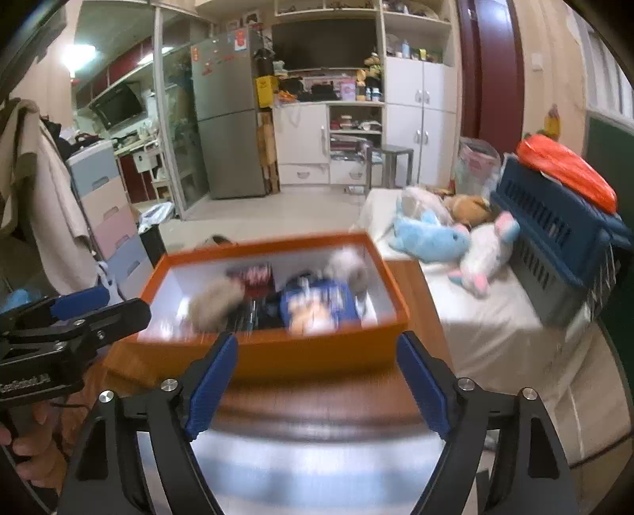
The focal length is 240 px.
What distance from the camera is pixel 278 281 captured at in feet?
0.92

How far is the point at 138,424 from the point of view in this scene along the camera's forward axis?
0.173ft

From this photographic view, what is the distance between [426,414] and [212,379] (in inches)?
3.18

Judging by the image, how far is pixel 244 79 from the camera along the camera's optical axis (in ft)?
4.49

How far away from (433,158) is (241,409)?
78.69 inches

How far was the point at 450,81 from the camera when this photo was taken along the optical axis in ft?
3.94

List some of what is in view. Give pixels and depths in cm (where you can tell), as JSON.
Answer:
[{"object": "pastel drawer tower", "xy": [111, 214], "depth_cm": 75.8}, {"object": "blue pack", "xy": [317, 301], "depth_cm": 19.2}, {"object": "blue crate", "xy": [555, 238]}, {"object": "orange bag", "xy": [567, 171]}, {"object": "white-covered bed", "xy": [496, 324], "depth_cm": 41.3}]

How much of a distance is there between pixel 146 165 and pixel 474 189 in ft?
8.25

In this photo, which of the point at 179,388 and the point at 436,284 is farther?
the point at 436,284

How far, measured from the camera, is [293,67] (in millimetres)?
1578

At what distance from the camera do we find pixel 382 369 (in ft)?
0.66

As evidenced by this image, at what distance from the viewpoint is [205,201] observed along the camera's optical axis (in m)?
2.03

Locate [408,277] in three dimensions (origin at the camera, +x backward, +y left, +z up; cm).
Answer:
(-29.4, -11.6, -1.0)

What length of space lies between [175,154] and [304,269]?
1953 mm

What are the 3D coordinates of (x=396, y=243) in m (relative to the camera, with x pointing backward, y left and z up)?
(-0.636, -0.214, 0.071)

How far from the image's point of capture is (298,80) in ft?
5.03

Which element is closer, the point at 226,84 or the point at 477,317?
the point at 477,317
